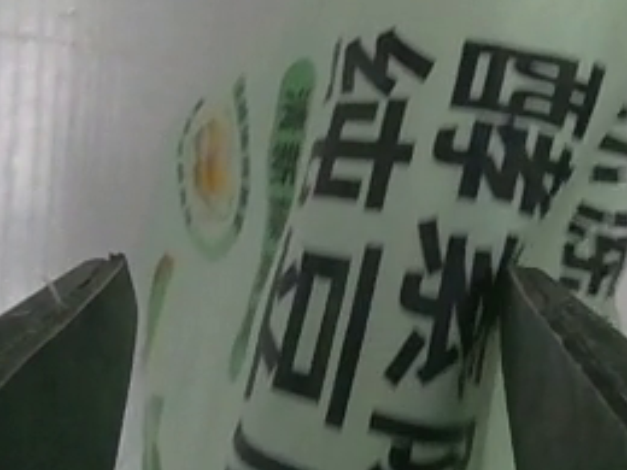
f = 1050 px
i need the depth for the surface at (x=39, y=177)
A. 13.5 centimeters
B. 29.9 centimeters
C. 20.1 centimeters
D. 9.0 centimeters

B

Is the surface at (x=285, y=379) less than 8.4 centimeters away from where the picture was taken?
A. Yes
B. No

B

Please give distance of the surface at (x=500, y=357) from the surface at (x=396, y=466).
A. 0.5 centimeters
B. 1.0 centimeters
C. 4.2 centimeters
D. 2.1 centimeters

D

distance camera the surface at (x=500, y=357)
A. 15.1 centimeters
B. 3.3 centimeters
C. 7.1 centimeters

A

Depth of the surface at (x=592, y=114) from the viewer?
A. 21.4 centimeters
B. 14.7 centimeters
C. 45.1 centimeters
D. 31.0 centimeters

B

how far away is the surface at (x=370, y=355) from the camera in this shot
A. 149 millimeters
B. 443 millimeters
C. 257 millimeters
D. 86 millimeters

A

